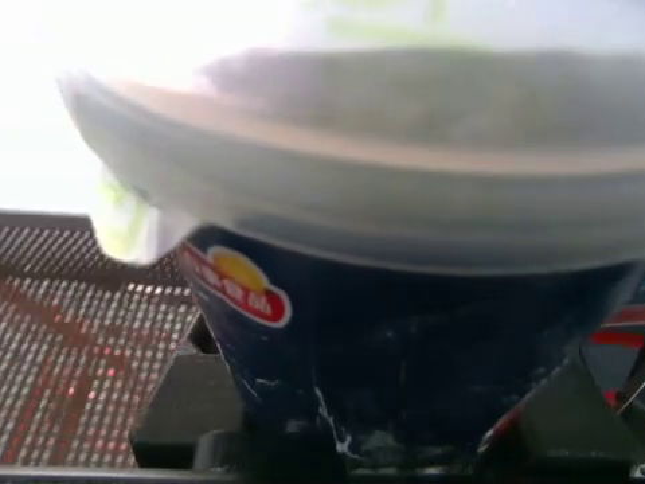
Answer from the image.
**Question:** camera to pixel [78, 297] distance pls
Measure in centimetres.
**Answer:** 46.7 cm

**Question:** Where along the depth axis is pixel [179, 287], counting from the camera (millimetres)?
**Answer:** 485 mm

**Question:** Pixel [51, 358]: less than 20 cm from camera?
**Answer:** no

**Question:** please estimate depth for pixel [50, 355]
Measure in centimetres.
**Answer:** 43.4 cm

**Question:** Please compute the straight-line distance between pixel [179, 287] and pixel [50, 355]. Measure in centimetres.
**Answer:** 14.0 cm

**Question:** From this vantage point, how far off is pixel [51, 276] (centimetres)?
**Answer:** 47.6 cm

